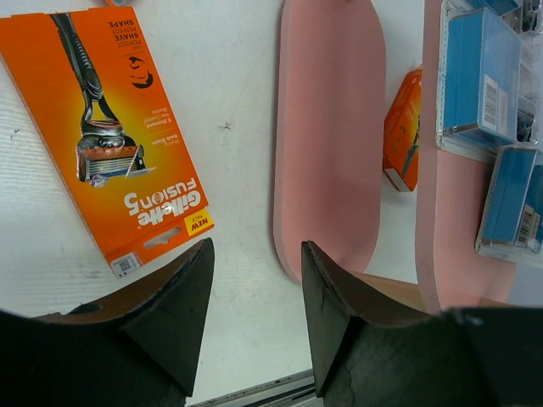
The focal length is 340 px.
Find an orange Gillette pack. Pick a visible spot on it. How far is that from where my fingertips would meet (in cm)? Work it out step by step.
Where the fingertips would meet: pixel (258, 245), depth ≈ 14.9 cm
Orange Gillette pack: pixel (81, 68), depth ≈ 24.4 cm
Forward = object depth − fingertip depth = 24.4 − 14.9 = 9.5 cm
Right of the fingertips ≈ -13.4 cm
Down from the fingertips ≈ -12.0 cm
Distance = √(forward² + right² + down²) = √(9.5² + (-13.4)² + (-12.0)²) = 20.3 cm
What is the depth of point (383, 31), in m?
0.458
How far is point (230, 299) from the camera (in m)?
0.359
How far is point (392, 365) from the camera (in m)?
0.049
